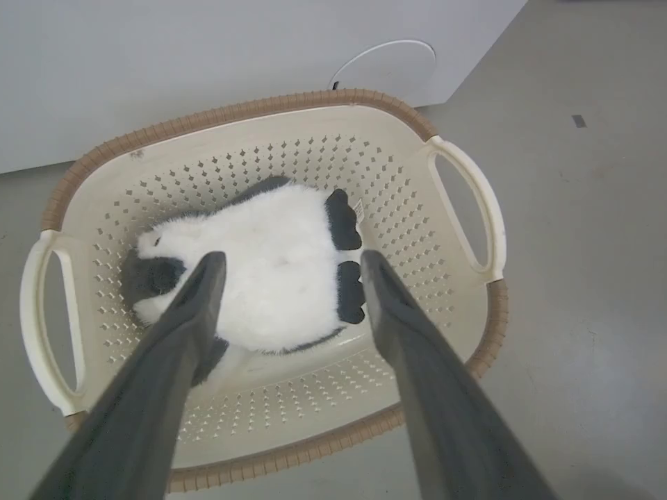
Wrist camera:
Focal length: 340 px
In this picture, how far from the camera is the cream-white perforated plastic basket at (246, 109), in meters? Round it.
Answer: 0.26m.
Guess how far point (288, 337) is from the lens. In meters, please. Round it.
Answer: 0.27m.
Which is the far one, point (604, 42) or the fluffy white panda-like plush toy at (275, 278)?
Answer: Point (604, 42).
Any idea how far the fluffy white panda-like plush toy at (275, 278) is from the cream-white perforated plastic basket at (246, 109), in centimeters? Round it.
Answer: 14cm.
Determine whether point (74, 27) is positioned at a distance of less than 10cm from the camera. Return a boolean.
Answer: False
